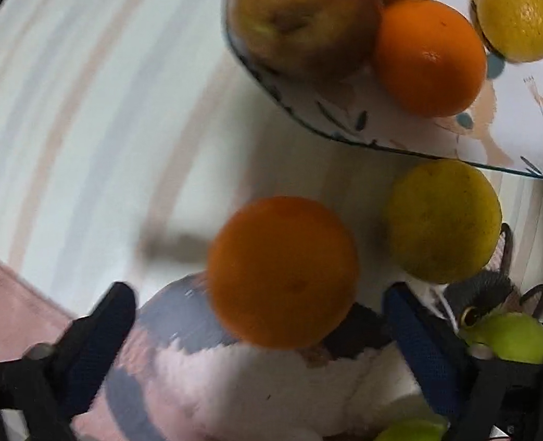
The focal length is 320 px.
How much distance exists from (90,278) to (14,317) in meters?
0.076

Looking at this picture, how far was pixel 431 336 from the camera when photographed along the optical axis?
84 millimetres

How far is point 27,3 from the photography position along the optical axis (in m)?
0.152

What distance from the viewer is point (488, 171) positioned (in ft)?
0.552

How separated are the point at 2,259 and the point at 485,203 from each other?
10.60 inches

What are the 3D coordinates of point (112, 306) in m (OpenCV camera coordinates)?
(-0.049, 0.028, 0.089)

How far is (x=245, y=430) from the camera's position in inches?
6.30

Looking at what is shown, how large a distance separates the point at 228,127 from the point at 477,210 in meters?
0.126

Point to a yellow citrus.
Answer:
[518, 16]

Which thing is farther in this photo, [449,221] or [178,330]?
[178,330]

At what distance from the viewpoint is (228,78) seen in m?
0.160

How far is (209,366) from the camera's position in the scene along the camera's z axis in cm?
15.9

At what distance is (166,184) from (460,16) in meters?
0.173

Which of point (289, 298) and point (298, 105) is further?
point (298, 105)

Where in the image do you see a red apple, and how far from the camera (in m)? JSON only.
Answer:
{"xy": [302, 11], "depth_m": 0.099}

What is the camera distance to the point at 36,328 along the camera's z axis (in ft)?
0.505

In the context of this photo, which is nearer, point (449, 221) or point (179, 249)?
point (449, 221)

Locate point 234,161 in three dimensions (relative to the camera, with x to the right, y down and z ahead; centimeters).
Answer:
(-1.9, -3.0, 16.1)

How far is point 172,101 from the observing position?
15.9cm
